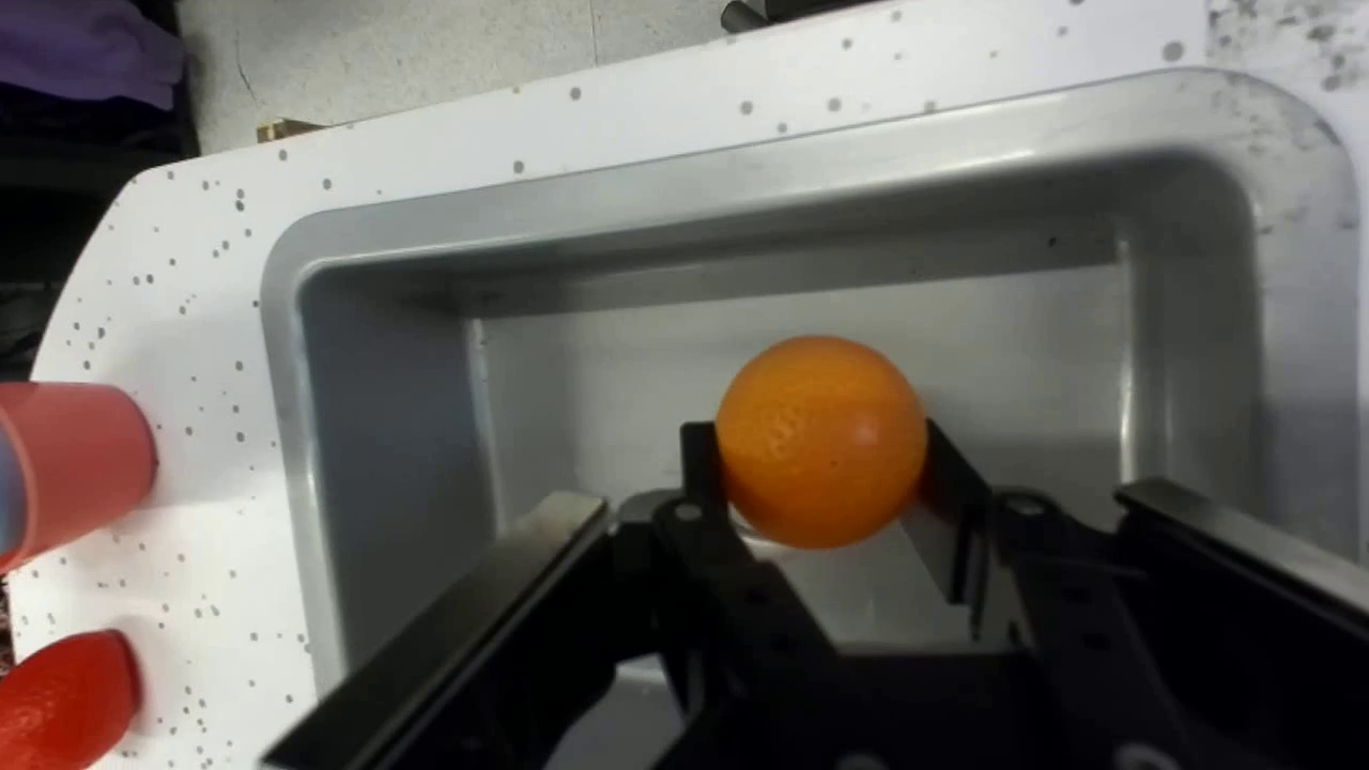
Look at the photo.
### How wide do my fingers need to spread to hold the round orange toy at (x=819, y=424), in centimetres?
4.0 cm

